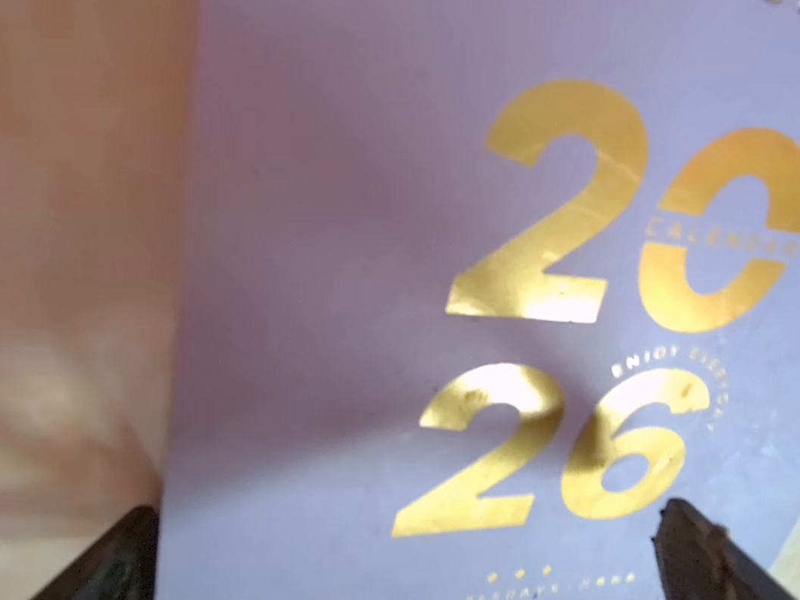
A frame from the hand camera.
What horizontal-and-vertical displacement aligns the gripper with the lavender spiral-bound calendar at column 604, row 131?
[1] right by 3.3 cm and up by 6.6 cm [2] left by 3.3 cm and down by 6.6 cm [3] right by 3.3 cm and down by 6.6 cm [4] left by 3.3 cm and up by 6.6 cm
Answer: 1
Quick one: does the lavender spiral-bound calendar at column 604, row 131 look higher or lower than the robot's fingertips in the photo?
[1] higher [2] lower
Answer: 1
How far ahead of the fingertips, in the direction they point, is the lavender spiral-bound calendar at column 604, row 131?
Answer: 1.9 cm.
